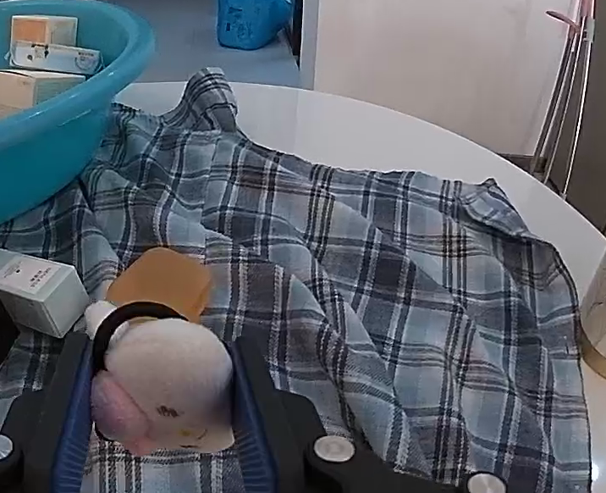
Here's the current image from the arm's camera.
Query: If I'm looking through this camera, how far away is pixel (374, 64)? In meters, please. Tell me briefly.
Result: Relative to the camera, pixel (374, 64) sits at a depth of 1.575 m.
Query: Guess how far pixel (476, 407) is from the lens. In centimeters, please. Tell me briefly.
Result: Pixel (476, 407) is at a depth of 24.9 cm.
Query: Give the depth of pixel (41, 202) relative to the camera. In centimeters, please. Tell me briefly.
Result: Seen from the camera, pixel (41, 202) lies at a depth of 32.1 cm.
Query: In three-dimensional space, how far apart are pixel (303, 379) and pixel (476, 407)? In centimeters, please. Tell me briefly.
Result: Taking depth into account, pixel (303, 379) and pixel (476, 407) are 9.2 cm apart.
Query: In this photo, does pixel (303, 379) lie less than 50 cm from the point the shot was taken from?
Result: yes
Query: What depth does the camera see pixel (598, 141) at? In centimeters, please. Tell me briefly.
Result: In this image, the depth of pixel (598, 141) is roughly 149.2 cm.
